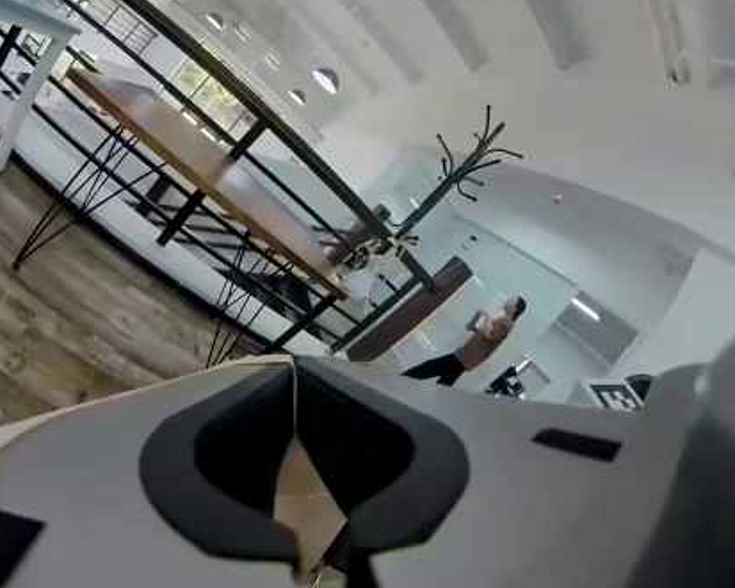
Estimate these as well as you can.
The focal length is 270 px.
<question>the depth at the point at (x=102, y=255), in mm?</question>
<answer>I'd say 823 millimetres.</answer>
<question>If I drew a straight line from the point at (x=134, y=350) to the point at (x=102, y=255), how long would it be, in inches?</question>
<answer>Just about 19.2 inches.</answer>
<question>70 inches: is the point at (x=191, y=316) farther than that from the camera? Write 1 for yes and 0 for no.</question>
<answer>0</answer>
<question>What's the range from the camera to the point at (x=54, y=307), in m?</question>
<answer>It's about 0.540 metres away.</answer>
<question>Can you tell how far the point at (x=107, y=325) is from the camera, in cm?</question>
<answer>That's 72.8 centimetres.</answer>
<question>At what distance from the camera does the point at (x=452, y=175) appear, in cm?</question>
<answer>Roughly 115.0 centimetres from the viewpoint.</answer>
